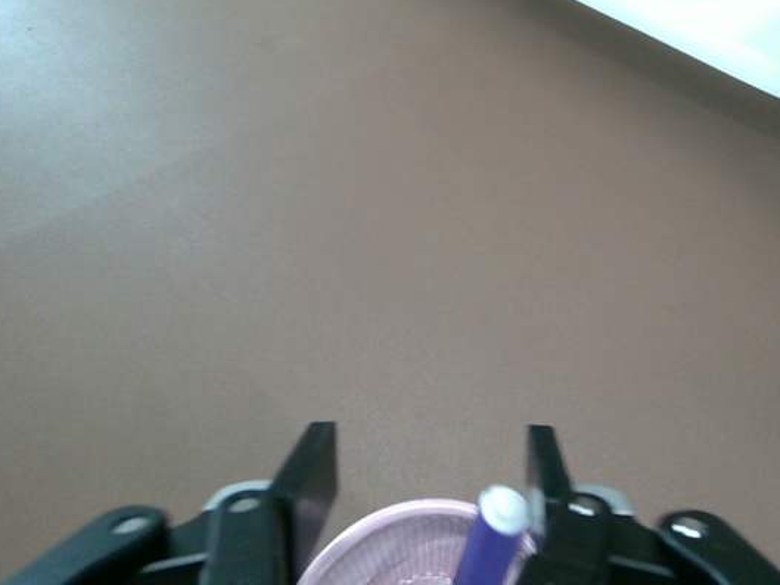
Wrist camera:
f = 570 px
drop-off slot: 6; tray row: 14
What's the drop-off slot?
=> The drop-off slot is 6.
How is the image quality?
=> The image is a little soft and grainy, with a blown-out white area at the top right.
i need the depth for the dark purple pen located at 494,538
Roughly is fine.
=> The camera is 148 millimeters from the dark purple pen located at 494,538.
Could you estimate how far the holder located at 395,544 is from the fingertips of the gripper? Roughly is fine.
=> Approximately 108 millimeters.
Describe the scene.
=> Two black gripper jaws reach in from the bottom of the view over a plain brownish-grey surface. Between them is a round, ribbed, pale pinkish-purple container with a purple stick-shaped object with a white end in it. A bright white object cuts across the top right corner.
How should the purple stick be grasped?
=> Close the jaws gently around its upper part and lift it straight out without tipping the container.
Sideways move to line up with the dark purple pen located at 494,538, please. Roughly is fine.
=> 18 millimeters to the right, approximately.
